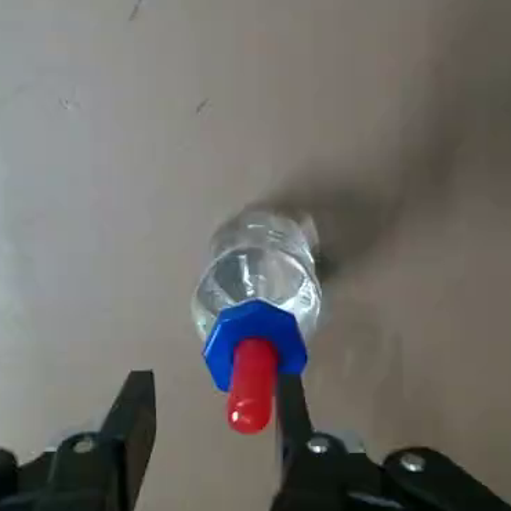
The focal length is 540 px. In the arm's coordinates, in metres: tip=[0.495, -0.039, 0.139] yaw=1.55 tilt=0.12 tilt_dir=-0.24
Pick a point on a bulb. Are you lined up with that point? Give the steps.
Bulb: pixel (250, 383)
Spot straight below the gripper: (223, 349)
Offset right in the image ≈ 0.009 m
Offset up in the image ≈ -0.001 m
Image right, in the arm's axes = (cos(yaw), sin(yaw)) = (cos(1.55), sin(1.55)) = (0.021, 1.000)
Image up, in the arm's axes = (-sin(yaw), cos(yaw)) = (-1.000, 0.021)
Move = offset right · image right + offset up · image up = 0.009 · (0.021, 1.000) + (-0.001) · (-1.000, 0.021) = (0.001, 0.009) m
Target = tip + move = (0.495, -0.039) + (0.001, 0.009) = (0.496, -0.030) m
Distance to move = √(0.001² + 0.009²) = 0.009 m
Lined up (within 0.02 m)? 0.009 < 0.02, so yes
